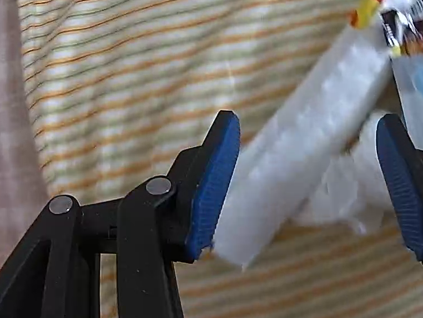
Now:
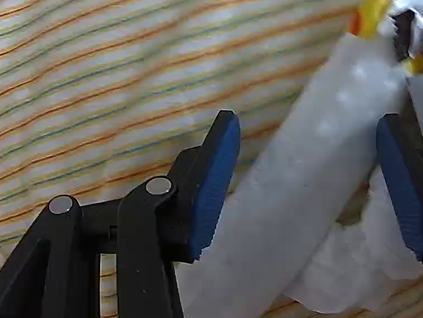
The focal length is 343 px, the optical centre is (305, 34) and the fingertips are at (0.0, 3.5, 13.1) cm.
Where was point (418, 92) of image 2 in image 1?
[399, 67]
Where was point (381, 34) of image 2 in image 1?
[371, 25]
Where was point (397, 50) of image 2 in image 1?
[385, 39]
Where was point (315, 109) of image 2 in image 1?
[323, 74]
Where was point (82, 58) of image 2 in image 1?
[153, 34]
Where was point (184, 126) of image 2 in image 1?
[228, 86]
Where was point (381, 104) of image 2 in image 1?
[371, 73]
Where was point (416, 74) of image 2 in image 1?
[398, 55]
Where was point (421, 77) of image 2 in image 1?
[401, 57]
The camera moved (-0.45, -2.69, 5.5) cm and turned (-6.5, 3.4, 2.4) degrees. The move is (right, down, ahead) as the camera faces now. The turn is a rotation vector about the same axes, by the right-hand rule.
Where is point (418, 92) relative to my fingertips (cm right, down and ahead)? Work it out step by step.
Match in image 1: (399, 67)
Lens distortion: small
Without the rotation = (399, 67) rotated by (6.5, -3.4, -2.4) degrees = (378, 24)
Parallax in y = 24 − 92 = -68 px
Pixels from centre = 24 − 34 = -10 px
Depth = (focal length × move down − pixels from centre × move ahead) / parallax = (343 × (-2.69) − (-10) × 5.5) / (-68) = (-922.67 − (-55)) / (-68) = -867.67 / (-68) = 12.8 cm
Right of the camera ≈ 4.4 cm
Down from the camera ≈ 2.3 cm
Offset = (right, down, depth) − fingertips = (4.4, 2.3, 12.8) − (0.0, 3.5, 13.1) = (4.4, -1.2, -0.3) cm
If I closed now, would that point be between the fingertips? maybe
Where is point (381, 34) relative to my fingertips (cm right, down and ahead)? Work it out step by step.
Match in image 1: (371, 25)
Lens distortion: small
Without the rotation = (371, 25) rotated by (6.5, -3.4, -2.4) degrees = (349, -16)
Parallax in y = -16 − 34 = -50 px
Pixels from centre = -16 − 34 = -50 px
Depth = (focal length × move down − pixels from centre × move ahead) / parallax = (343 × (-2.69) − (-50) × 5.5) / (-50) = (-922.67 − (-275)) / (-50) = -647.67 / (-50) = 13.0 cm
Right of the camera = (x − centre x) × depth / focal length = (381 − 305) × 13.0 / 343 = 2.9 cm
Down from the camera = (y − centre y) × depth / focal length = (34 − 34) × 13.0 / 343 = 0.0 cm
Offset = (right, down, depth) − fingertips = (2.9, 0.0, 13.0) − (0.0, 3.5, 13.1) = (2.9, -3.5, -0.1) cm
If I closed now, would that point be between the fingertips? no
